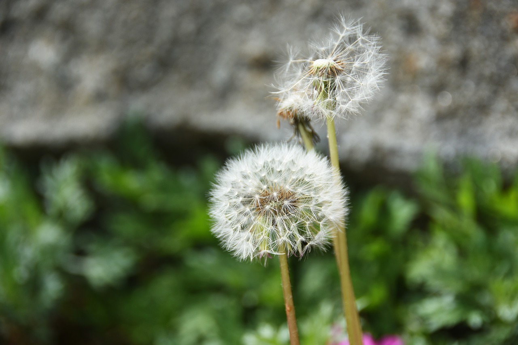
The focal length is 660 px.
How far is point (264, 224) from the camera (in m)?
0.203
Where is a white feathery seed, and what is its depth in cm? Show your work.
Location: (277, 201)
Edge pixels: (209, 212), (346, 191)
Size in the image = √((346 − 209)² + (212 − 191)²) = 139 px
Real size ≈ 4.4 cm
Depth = focal length × real size ÷ size in the image = 660 × 4.4 ÷ 139 = 20.9 cm
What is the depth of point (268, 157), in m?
0.221
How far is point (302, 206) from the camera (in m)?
0.207
